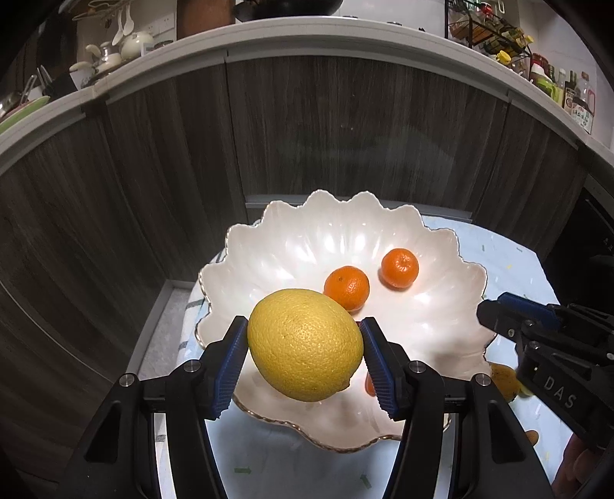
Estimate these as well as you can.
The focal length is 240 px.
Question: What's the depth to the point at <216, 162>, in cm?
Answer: 46.0 cm, roughly.

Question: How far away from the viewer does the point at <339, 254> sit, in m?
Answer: Depth: 0.295 m.

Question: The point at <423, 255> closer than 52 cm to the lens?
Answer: Yes

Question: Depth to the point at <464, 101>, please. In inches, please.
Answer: Roughly 12.0 in.

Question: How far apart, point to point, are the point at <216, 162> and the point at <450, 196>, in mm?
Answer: About 542 mm apart.

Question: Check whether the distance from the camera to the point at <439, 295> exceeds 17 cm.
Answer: Yes

